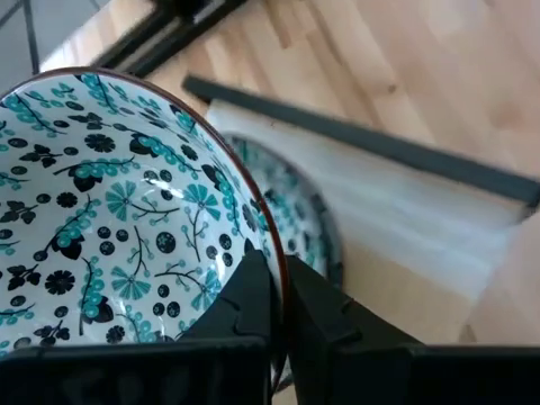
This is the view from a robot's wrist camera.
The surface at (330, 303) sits 0.074 m from the camera.
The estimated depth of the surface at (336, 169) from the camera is 0.217 m.
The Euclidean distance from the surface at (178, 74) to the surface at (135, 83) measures 0.407 m.
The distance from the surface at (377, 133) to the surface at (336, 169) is 0.042 m.
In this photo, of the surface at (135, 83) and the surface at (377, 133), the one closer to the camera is the surface at (135, 83).
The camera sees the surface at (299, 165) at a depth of 0.226 m.
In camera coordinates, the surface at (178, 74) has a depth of 0.473 m.
